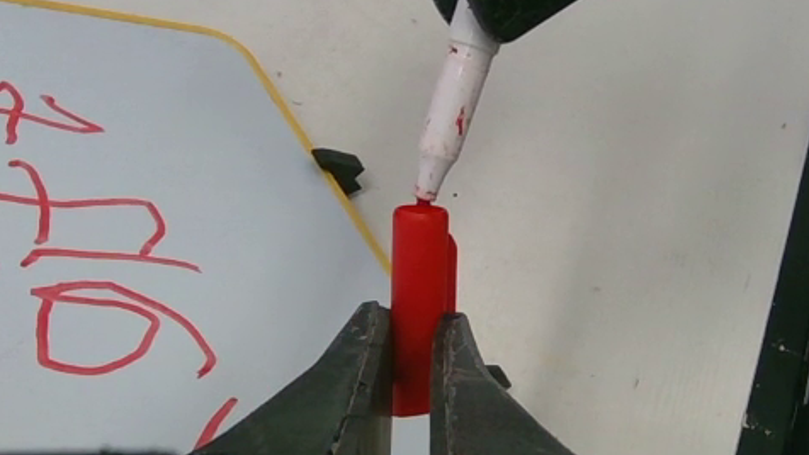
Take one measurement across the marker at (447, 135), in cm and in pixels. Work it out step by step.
Real span ≈ 3.4 cm
Endpoints: (431, 201), (477, 23)
Apparent span = √((477 - 431)² + (201 - 23)²) = 184 px
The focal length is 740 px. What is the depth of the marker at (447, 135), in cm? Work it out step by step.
Depth = focal length · real span / apparent span = 740 · 3.4 / 184 = 13.7 cm
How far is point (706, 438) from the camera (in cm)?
37.0
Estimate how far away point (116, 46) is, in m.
0.388
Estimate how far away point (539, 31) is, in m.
0.530
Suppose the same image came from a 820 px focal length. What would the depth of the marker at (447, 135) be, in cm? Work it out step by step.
Depth = focal length · real span / apparent span = 820 · 3.4 / 184 = 15.2 cm
